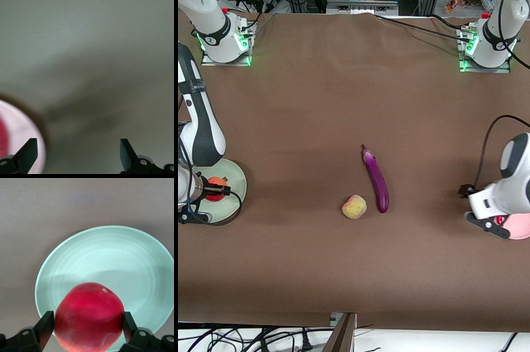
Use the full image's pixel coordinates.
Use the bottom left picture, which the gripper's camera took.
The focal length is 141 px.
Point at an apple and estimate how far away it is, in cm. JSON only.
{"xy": [89, 319], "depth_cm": 13.3}
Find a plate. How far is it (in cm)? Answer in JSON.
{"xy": [126, 261], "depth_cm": 22.6}
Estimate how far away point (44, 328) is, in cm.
12.7
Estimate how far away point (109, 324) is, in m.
0.14
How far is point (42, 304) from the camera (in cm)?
21.4
